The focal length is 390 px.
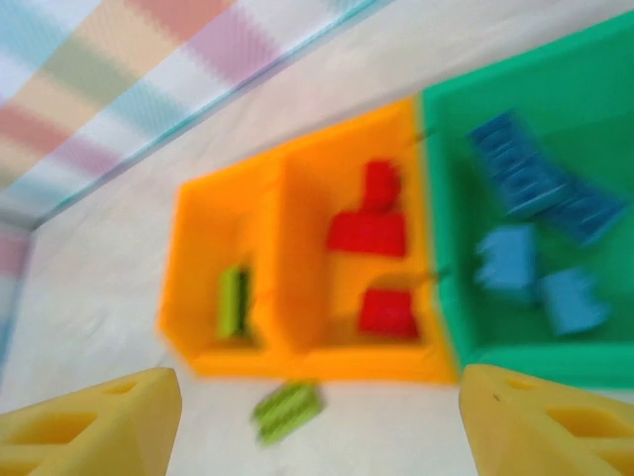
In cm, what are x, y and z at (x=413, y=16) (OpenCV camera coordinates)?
(9.9, -21.8, 37.8)

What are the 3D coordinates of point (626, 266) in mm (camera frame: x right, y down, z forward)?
(184, 16, 225)

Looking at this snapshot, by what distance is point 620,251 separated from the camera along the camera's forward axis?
229 millimetres

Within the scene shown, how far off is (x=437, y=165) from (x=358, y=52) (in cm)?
23.6

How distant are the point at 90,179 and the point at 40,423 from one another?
748mm

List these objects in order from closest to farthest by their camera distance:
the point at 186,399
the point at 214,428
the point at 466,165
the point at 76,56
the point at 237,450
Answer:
the point at 466,165 < the point at 237,450 < the point at 214,428 < the point at 186,399 < the point at 76,56

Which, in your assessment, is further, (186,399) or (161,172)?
(161,172)

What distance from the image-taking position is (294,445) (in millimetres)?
317

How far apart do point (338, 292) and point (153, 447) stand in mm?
257

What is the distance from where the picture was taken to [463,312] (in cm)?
20.3

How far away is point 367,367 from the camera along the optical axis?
25.7cm

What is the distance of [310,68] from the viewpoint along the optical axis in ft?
1.454

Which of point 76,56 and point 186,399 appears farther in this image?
point 76,56

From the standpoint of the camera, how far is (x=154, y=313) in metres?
0.479

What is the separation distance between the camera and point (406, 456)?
26.6cm

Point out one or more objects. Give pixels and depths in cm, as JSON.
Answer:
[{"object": "green bin", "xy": [535, 366], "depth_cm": 20.3}]

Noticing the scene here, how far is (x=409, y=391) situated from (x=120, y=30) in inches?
19.23

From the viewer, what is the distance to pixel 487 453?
3.17 inches
